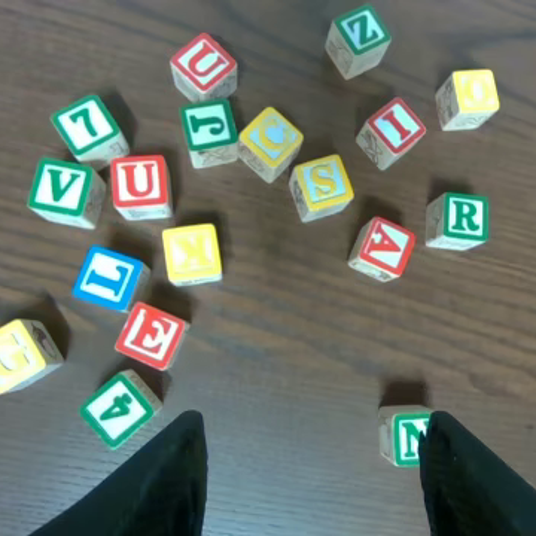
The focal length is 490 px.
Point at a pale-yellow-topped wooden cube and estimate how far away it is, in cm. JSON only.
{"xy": [466, 96], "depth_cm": 31.8}
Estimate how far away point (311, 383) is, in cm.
30.6
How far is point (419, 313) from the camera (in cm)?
32.3
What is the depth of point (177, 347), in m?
0.278
